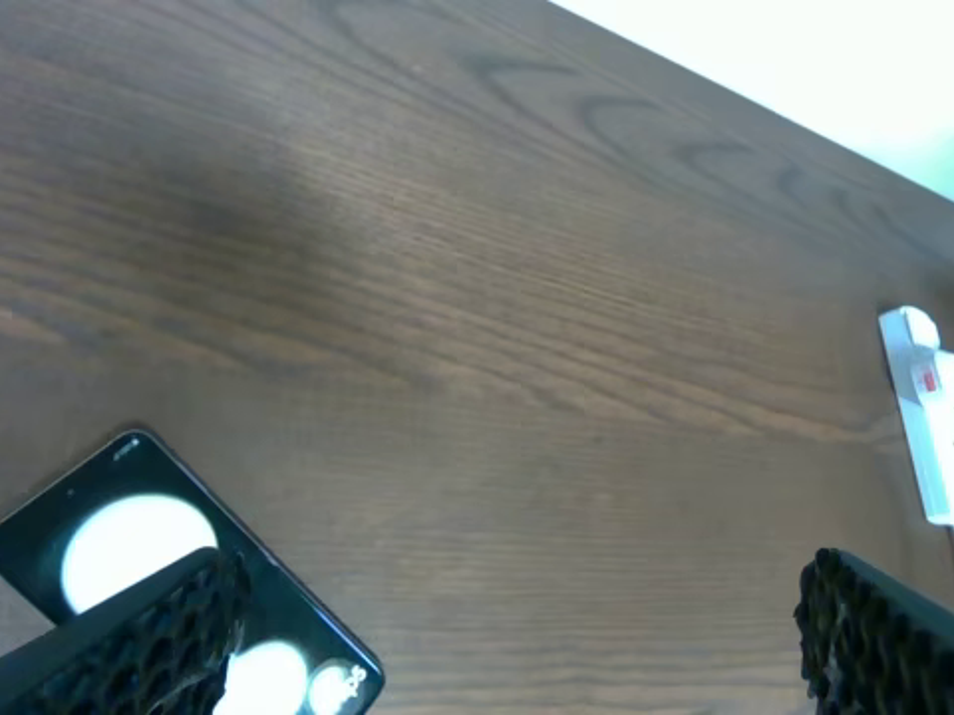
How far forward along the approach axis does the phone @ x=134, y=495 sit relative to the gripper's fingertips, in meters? The phone @ x=134, y=495: 0.146m.
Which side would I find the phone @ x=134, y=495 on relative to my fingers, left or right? Going by the photo, left.
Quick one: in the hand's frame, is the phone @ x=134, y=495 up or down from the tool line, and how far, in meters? Move 0.099m down.
